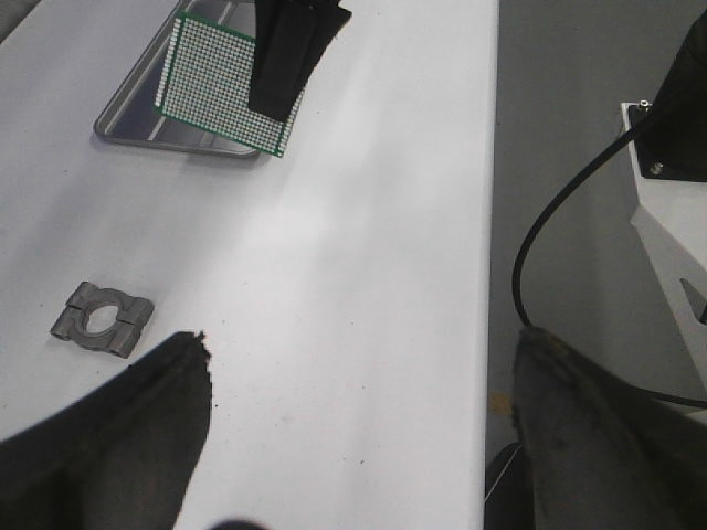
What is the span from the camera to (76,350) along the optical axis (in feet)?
1.118

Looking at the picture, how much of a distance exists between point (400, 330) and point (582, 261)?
973 millimetres

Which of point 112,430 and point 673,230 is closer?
point 112,430

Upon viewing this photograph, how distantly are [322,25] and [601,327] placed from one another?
100.0cm

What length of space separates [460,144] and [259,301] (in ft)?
0.677

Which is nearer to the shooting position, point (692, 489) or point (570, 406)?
point (692, 489)

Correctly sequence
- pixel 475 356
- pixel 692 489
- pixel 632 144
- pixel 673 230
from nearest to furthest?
pixel 692 489
pixel 475 356
pixel 673 230
pixel 632 144

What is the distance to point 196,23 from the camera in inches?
12.15

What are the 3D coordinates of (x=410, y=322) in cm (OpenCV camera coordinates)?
(3.6, 5.3, 34.5)

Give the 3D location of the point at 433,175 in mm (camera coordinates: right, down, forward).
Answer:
(61, -51, 420)

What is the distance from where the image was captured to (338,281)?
0.366m

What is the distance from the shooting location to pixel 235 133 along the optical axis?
1.082ft

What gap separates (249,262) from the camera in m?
0.378

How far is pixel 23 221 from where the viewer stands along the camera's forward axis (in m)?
0.406

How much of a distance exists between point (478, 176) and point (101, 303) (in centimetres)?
28.2

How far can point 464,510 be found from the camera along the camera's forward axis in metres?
0.283

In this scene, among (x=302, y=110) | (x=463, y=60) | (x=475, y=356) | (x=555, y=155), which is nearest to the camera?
(x=475, y=356)

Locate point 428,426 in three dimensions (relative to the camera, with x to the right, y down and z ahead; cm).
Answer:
(4.2, 10.5, 30.7)

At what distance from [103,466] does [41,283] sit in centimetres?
35.0

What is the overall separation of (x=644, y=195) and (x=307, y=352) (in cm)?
26.7

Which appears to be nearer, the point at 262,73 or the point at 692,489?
the point at 692,489

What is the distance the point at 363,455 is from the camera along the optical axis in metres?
0.300

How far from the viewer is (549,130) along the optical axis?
143.5 centimetres
